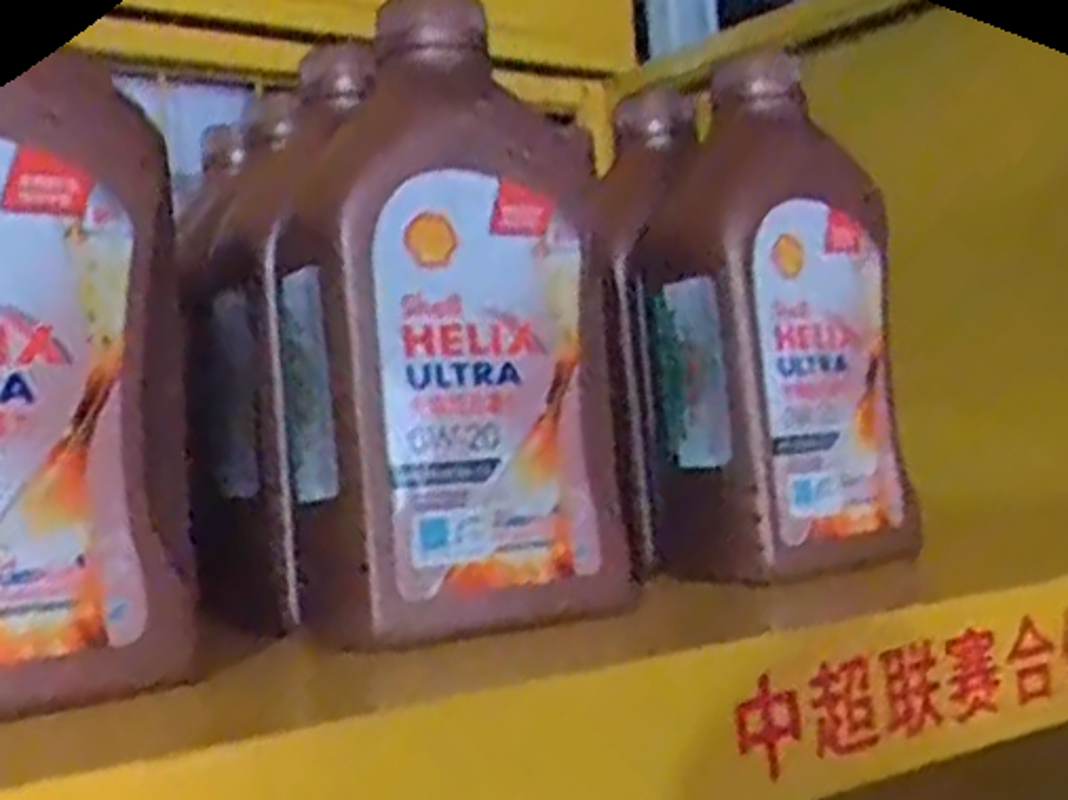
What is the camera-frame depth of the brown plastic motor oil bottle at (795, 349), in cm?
54.3
